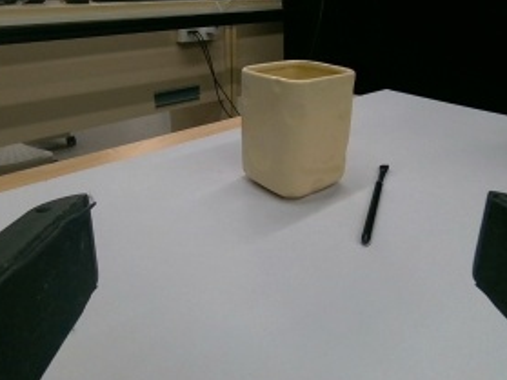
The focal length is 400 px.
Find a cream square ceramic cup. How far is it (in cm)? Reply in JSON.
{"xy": [297, 91], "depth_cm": 30.9}
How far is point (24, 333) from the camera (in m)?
0.064
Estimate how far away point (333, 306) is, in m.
0.242
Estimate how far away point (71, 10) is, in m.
1.166
